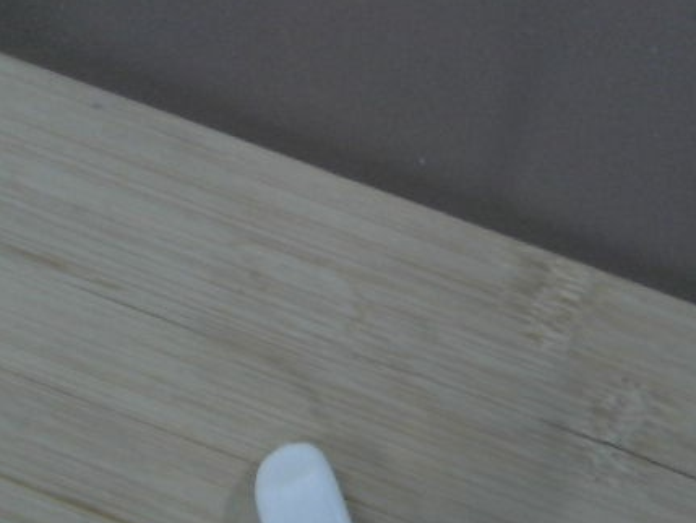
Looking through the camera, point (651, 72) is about 17 cm away.
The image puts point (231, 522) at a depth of 16 cm.
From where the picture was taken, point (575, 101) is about 17 cm away.
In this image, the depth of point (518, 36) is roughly 17 cm.
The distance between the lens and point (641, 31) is 17 cm.
